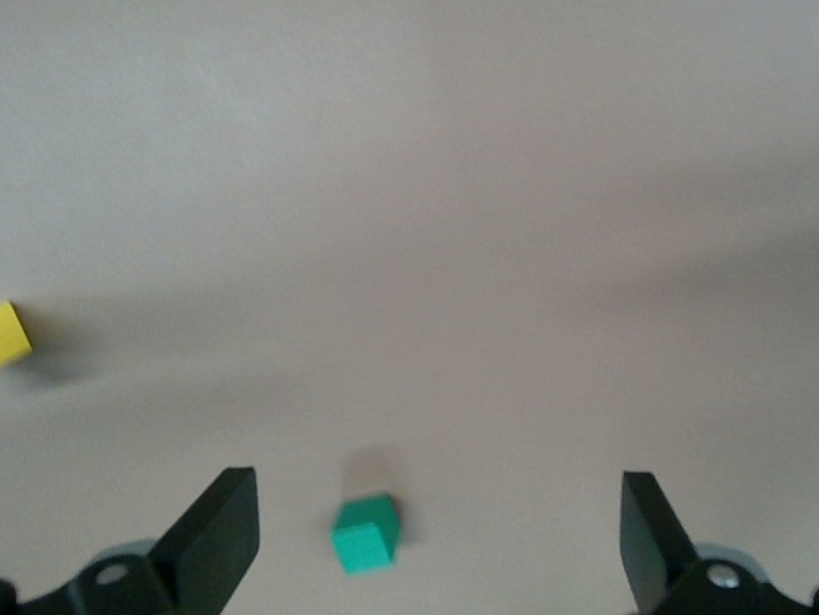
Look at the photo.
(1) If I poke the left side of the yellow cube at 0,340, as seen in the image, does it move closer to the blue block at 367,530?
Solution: Yes
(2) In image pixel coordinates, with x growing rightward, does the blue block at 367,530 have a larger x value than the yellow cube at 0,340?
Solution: Yes
